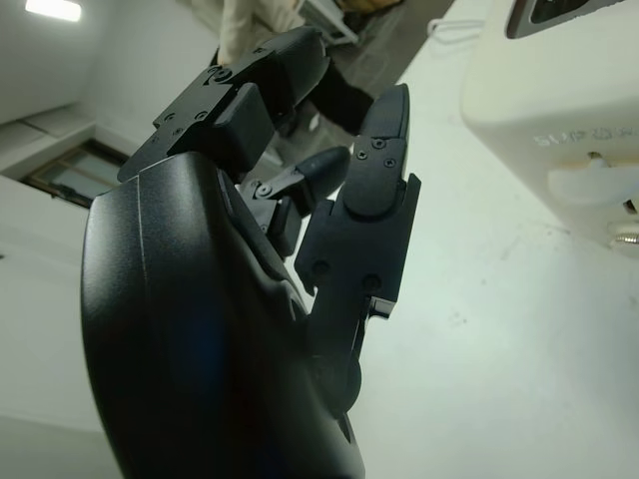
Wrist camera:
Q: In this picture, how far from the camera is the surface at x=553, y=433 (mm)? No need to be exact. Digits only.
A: 136
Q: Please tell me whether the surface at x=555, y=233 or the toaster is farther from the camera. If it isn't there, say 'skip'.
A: surface at x=555, y=233
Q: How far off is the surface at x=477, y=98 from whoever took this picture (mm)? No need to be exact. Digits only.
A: 100
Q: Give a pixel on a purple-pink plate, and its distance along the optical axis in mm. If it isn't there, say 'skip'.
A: skip
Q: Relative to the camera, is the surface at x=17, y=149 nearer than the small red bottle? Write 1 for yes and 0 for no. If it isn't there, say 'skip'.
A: skip
